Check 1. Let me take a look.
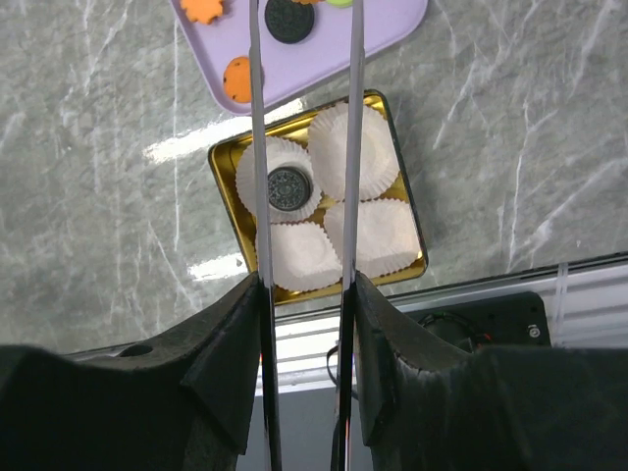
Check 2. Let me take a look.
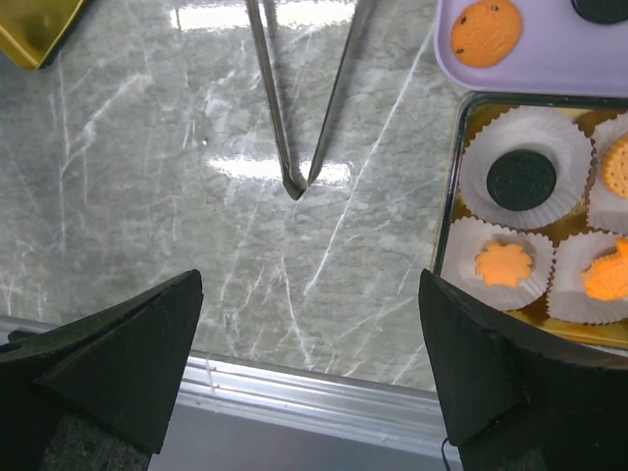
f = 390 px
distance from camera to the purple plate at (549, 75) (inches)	10.2
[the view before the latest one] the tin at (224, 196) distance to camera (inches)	14.7
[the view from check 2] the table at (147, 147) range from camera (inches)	14.2
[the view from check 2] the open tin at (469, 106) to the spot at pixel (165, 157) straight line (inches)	10.5
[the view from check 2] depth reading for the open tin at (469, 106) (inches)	9.6
